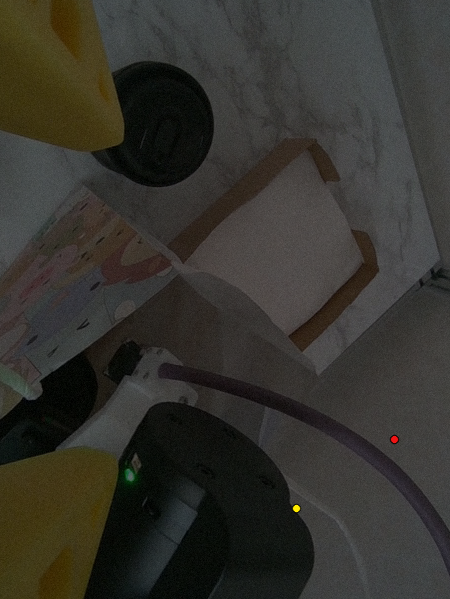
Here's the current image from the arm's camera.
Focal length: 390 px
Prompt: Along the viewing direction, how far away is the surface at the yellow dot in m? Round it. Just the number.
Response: 0.57

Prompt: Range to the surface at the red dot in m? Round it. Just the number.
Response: 0.57

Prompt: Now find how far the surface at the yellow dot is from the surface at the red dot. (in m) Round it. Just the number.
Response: 0.18

